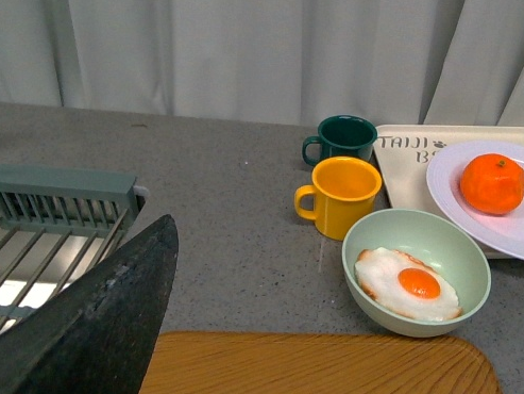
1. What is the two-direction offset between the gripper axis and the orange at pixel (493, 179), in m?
0.20 meters to the right / 0.21 meters down
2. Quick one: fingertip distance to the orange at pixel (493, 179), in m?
about 0.44 meters
